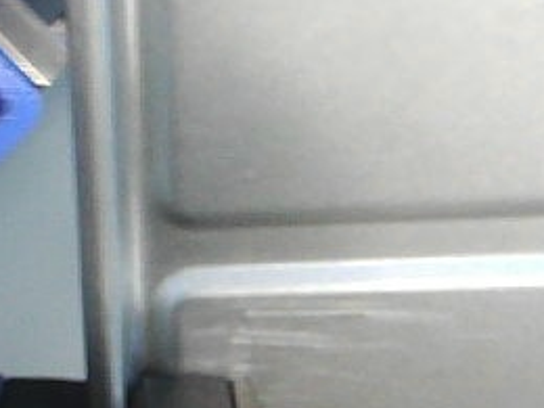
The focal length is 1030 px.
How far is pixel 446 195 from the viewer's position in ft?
0.397

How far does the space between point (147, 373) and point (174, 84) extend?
3.1cm

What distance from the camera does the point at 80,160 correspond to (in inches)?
4.24

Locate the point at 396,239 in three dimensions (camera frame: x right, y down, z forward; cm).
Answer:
(1.4, 0.4, 12.1)

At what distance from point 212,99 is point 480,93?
0.094ft

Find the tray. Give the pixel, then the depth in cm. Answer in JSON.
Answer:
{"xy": [452, 195], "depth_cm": 12.1}

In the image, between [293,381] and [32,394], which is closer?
[32,394]

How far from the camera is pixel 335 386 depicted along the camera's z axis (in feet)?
0.435

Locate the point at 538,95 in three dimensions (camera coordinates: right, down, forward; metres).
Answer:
(0.028, -0.012, 0.119)

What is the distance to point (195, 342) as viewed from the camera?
0.385ft

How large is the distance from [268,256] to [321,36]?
25 mm

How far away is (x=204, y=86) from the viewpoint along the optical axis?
110mm

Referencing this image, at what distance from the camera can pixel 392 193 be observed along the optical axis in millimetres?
119

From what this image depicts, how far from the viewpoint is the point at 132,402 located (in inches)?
4.13

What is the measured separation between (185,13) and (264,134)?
0.016 metres

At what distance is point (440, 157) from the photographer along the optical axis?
0.119 meters
